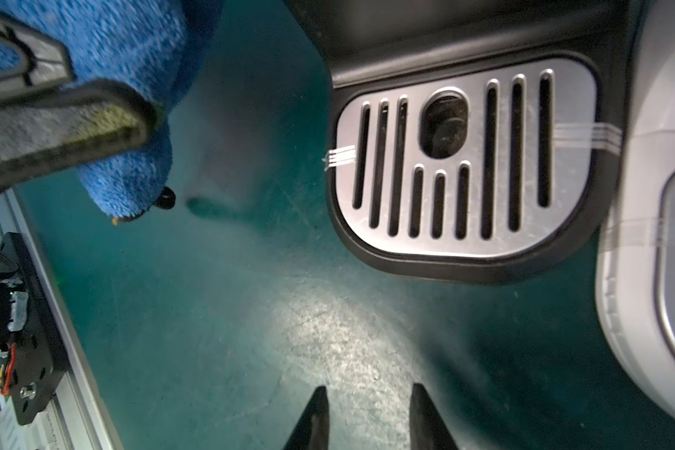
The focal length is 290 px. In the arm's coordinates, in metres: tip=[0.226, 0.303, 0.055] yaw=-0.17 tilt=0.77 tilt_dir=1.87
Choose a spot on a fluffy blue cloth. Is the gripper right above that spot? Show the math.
Fluffy blue cloth: pixel (140, 41)
Spot straight below the gripper: (401, 385)
Error right in the picture ≈ -0.066 m
Error up in the picture ≈ 0.118 m
Picture right, in the arm's axes = (cos(yaw), sin(yaw)) = (cos(-0.17), sin(-0.17)) = (0.986, -0.169)
Picture up, in the arm's axes = (-sin(yaw), cos(yaw)) = (0.169, 0.986)
Move = error right × picture right + error up × picture up = -0.066 × (0.986, -0.169) + 0.118 × (0.169, 0.986) = (-0.045, 0.128) m
New position = tip + move = (0.226, 0.303) + (-0.045, 0.128) = (0.181, 0.431) m
Distance to move = √((-0.045)² + 0.128²) = 0.136 m
Lined up (within 0.02 m)? 0.136 ≥ 0.02, so no
